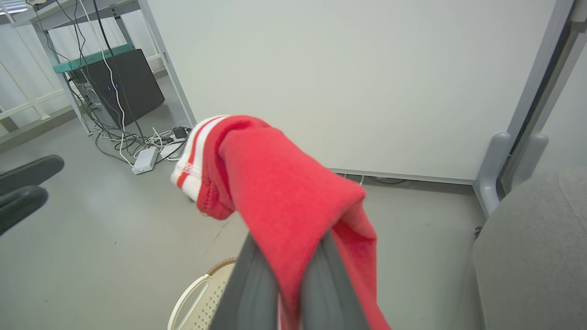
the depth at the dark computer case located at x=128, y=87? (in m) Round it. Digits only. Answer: 1.71
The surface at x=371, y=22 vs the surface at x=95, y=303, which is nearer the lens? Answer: surface at x=371, y=22
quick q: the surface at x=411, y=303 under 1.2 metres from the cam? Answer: yes
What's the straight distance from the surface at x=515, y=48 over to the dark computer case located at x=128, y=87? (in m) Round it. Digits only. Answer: 2.19
